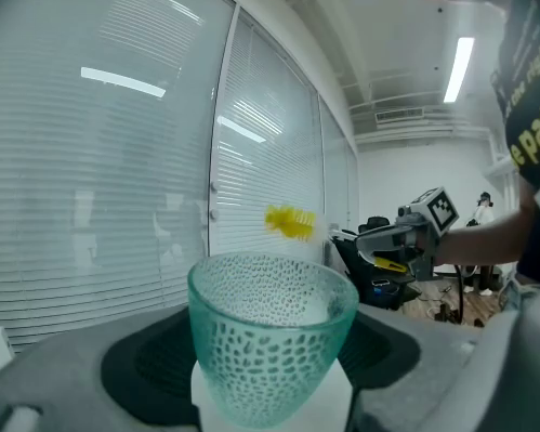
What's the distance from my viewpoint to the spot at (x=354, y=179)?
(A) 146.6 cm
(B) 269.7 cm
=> B
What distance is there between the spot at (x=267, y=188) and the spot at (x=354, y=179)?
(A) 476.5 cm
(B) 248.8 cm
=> B
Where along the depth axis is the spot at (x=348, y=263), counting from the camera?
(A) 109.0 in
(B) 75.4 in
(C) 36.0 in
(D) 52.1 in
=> D
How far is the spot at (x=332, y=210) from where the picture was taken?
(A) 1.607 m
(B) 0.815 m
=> A
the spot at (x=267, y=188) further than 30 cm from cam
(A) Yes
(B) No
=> A
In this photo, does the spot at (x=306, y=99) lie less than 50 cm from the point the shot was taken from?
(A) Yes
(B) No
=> B
